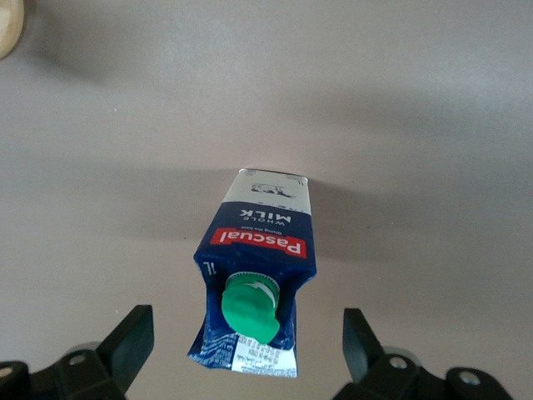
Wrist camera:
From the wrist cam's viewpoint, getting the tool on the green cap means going up.
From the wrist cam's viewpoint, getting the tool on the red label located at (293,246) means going up.
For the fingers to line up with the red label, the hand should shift 1 inch right.
